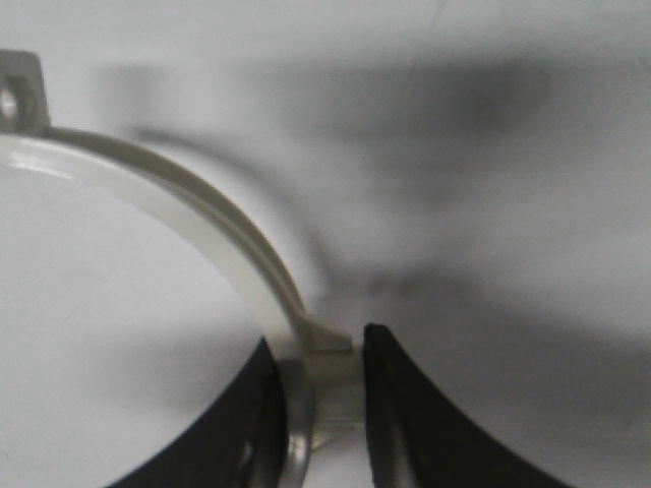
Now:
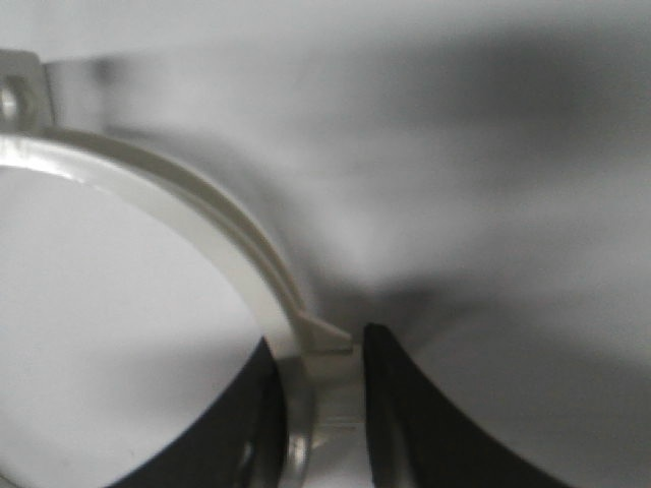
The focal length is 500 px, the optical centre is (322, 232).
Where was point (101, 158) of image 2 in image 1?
moved
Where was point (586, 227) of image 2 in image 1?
[385, 274]
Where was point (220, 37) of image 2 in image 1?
[89, 100]
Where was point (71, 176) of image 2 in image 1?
moved
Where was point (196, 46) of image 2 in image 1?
[69, 105]
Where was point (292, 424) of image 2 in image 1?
on the gripper
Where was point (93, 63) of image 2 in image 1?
out of view
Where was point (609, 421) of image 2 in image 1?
hidden
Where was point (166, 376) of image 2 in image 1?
[35, 388]
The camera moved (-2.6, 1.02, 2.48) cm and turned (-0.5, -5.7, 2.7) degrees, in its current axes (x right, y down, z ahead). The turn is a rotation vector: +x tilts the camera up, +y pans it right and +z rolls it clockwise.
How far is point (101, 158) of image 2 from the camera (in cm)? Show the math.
Match in image 1: it moved, so can't triangulate
Estimated depth: about 9.6 cm
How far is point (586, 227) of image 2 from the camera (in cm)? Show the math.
Match in image 1: (385, 274)
Lens distortion: small
Corrected for the turn = (385, 274) rotated by (0.5, 5.7, -2.7) degrees = (438, 266)
Disparity in x = 438 - 586 = -148 px
Pixels from centre = 438 - 322 = 116 px
Depth = (focal length * move right - pixels from centre * move ahead) / disparity = (500 * (-2.6) - 116 * 2.48) / (-148) = (-1300 - 287.68) / (-148) = -1587.68 / (-148) = 10.7 cm
